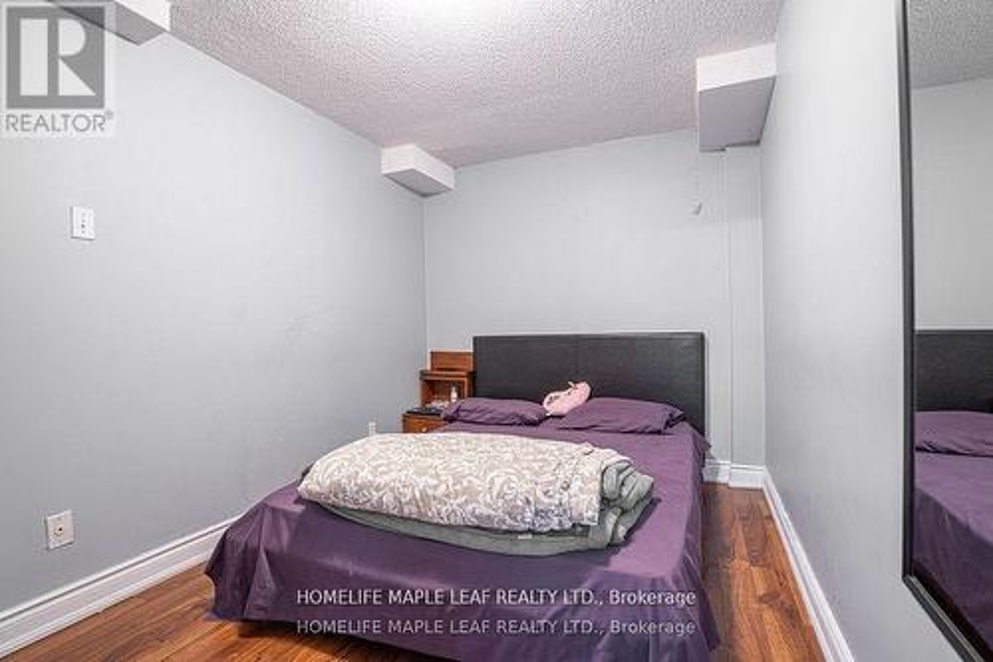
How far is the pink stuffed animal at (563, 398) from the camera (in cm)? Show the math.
Opposite edges: (544, 410), (590, 386)
Real span ≈ 35.6 cm
Apparent span = √((590 − 544)² + (410 − 386)²) = 52 px
Focal length ≈ 460 px
Depth = focal length × real span / apparent span = 460 × 35.6 / 52 = 314.9 cm
